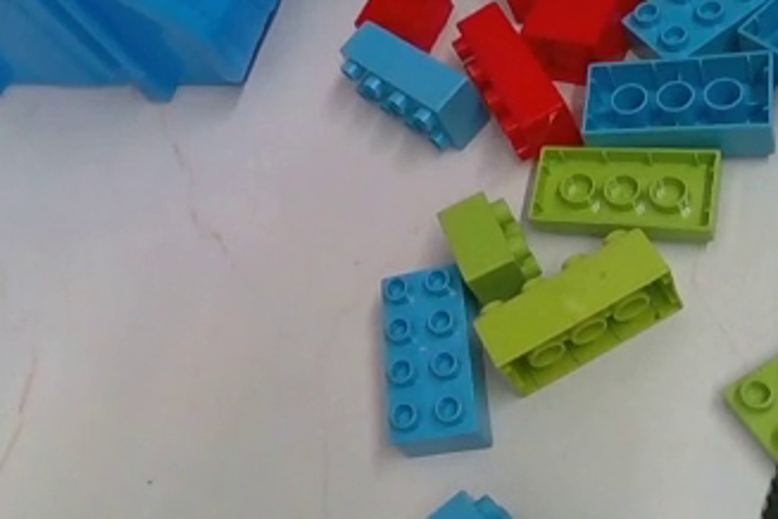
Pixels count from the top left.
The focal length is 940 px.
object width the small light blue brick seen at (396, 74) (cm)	2.8
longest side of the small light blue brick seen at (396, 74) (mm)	70
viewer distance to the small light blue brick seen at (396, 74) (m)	0.390
